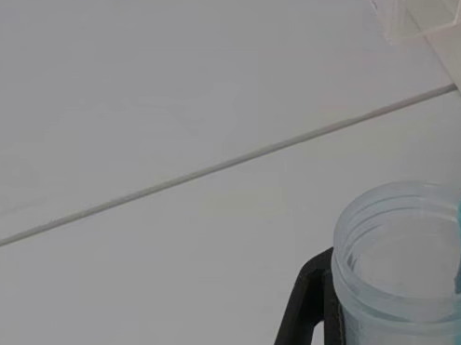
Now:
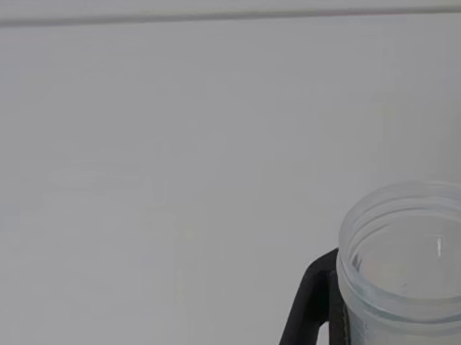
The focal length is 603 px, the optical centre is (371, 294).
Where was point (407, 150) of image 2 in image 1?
[246, 303]
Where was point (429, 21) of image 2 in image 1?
[241, 170]
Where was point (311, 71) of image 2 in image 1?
[133, 255]
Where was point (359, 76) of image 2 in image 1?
[181, 245]
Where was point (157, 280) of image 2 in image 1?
out of view
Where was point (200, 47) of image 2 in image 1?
[19, 267]
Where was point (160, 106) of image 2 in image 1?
out of view
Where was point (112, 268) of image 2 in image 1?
out of view
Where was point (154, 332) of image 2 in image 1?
out of view
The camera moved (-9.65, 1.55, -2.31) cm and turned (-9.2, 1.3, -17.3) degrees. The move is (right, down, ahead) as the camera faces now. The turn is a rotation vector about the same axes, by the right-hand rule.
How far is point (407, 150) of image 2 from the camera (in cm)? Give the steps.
Same point in image 1: (246, 303)
Lens distortion: small
With the camera's turn undone = (246, 303) rotated by (9.2, -1.3, 17.3) degrees = (248, 166)
Disparity in x = 248 - 407 = -159 px
Pixels from centre = 248 - 371 = -123 px
Depth = (focal length * move right - pixels from centre * move ahead) / disparity = (603 * (-9.65) - (-123) * (-2.31)) / (-159) = (-5818.95 - 284.13) / (-159) = -6103.08 / (-159) = 38.4 cm
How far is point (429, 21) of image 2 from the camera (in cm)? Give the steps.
Same point in image 1: (241, 170)
Lens distortion: small
With the camera's turn undone = (241, 170) rotated by (9.2, -1.3, 17.3) degrees = (280, 27)
Disparity in x = 280 - 429 = -149 px
Pixels from centre = 280 - 371 = -91 px
Depth = (focal length * move right - pixels from centre * move ahead) / disparity = (603 * (-9.65) - (-91) * (-2.31)) / (-149) = (-5818.95 - 210.21) / (-149) = -6029.16 / (-149) = 40.5 cm
